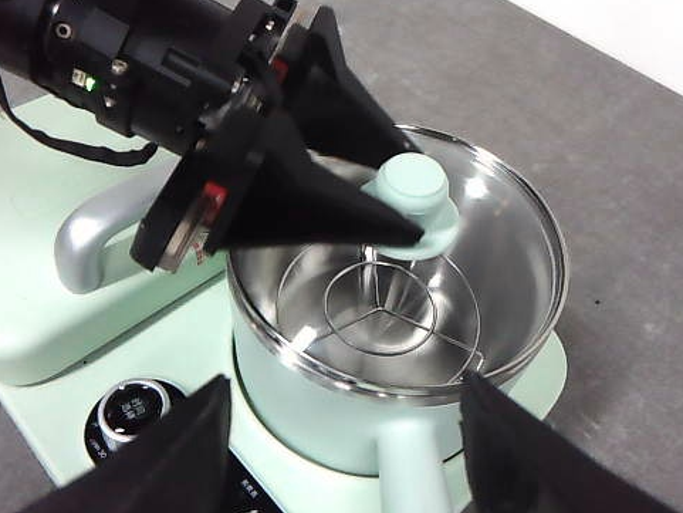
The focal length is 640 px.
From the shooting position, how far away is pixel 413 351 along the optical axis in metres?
0.329

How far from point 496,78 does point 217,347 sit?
42.4 cm

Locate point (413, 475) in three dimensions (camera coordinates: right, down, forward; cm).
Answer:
(2.9, 8.7, 25.7)

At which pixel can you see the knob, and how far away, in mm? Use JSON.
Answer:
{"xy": [418, 185], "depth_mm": 266}

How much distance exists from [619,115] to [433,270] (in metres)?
0.365

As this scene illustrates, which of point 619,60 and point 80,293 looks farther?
point 619,60

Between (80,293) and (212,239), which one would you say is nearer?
(212,239)

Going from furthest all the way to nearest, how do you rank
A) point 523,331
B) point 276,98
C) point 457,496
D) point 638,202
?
1. point 638,202
2. point 457,496
3. point 523,331
4. point 276,98

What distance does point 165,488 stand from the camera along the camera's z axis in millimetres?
88

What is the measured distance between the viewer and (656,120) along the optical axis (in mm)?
616

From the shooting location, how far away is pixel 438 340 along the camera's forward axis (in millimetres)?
339

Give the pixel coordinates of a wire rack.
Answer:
(399, 309)

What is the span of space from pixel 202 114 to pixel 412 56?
0.467m

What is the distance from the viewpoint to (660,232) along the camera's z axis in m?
0.523

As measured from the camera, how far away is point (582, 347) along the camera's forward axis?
446 mm

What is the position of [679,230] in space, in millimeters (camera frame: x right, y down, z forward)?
(277, -21, 525)

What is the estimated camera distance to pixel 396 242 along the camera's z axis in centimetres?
25.6

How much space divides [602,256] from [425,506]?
1.048 ft

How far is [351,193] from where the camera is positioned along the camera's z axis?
0.239m
